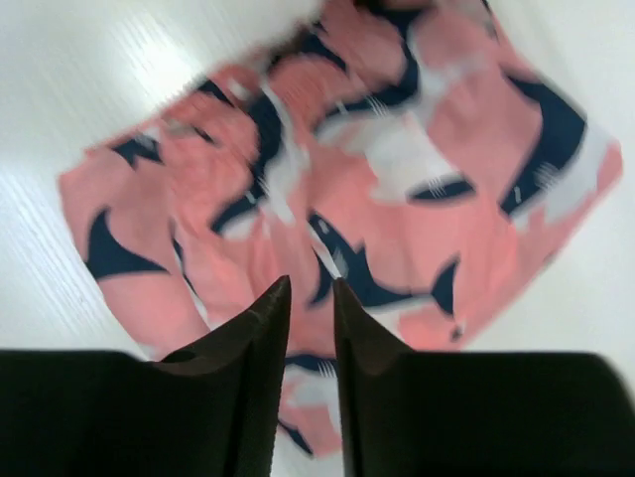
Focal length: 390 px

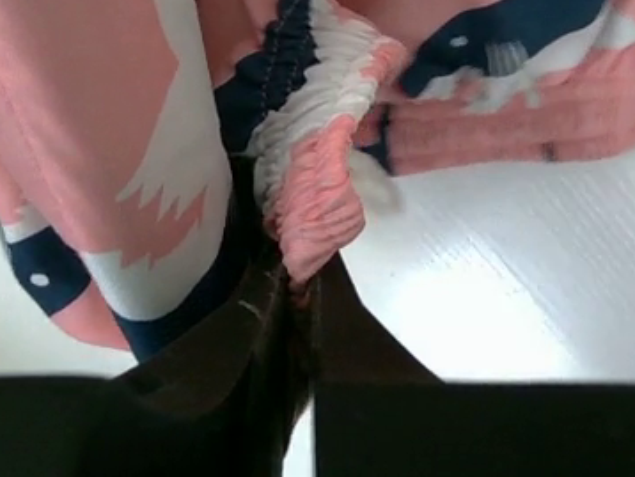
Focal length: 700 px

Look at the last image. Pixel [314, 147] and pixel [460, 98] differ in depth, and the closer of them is pixel [314, 147].
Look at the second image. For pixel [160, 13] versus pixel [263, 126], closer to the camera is pixel [160, 13].
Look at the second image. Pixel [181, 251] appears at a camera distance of 12.0 cm.
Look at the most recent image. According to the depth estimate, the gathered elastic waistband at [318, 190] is 12.9 cm from the camera.
